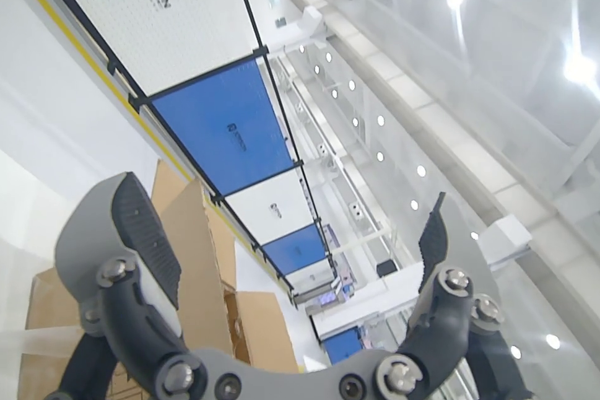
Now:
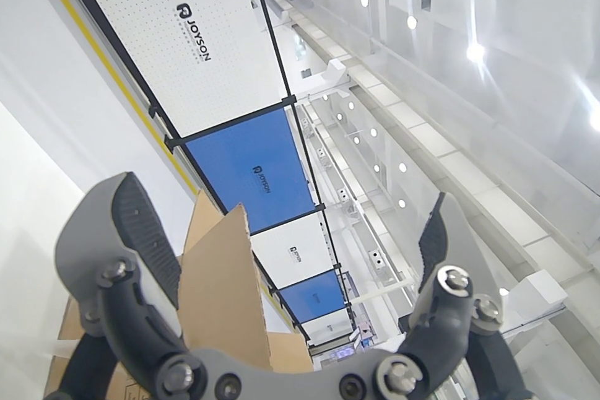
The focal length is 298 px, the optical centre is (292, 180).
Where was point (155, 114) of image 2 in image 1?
[115, 71]
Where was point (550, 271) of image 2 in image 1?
[518, 216]
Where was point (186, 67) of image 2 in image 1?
[145, 16]
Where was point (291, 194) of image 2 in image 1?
[269, 152]
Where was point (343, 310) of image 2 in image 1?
[325, 260]
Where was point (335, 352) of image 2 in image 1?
[319, 299]
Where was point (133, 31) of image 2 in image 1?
out of view
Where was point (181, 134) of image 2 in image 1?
[147, 92]
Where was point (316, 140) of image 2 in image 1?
[293, 94]
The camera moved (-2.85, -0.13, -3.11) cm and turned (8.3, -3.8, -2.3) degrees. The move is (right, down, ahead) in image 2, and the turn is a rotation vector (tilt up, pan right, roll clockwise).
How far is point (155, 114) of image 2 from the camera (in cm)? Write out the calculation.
Same point in image 1: (115, 71)
Lens distortion: small
With the camera's turn undone = (115, 71) rotated by (-8.3, 3.8, 2.3) degrees = (151, 115)
Parallax in x = 151 - 155 = -4 px, too small to triangulate
Depth ≈ 245.1 cm
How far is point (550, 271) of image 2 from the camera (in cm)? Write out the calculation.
Same point in image 1: (518, 216)
Lens distortion: too large to triangulate
Depth ≈ 468.5 cm
